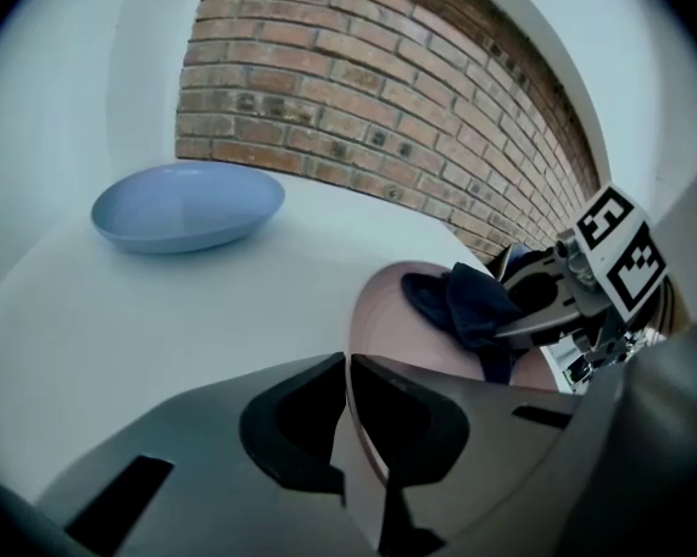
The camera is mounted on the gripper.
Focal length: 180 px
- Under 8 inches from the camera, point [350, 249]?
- no
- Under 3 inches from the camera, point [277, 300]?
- no
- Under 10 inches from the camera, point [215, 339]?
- yes
